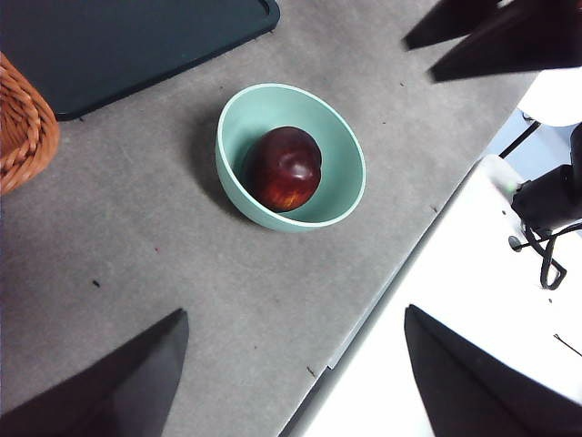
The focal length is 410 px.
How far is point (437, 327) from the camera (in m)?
0.105
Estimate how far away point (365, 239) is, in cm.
37.4
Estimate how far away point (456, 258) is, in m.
0.413
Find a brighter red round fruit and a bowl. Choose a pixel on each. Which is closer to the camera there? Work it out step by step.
Brighter red round fruit: pixel (282, 166), depth: about 29.5 cm
Bowl: pixel (265, 106), depth: about 33.7 cm
Comparison: 29.5 < 33.7
Closer: brighter red round fruit
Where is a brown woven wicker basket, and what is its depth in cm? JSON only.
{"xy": [29, 127], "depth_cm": 22.1}
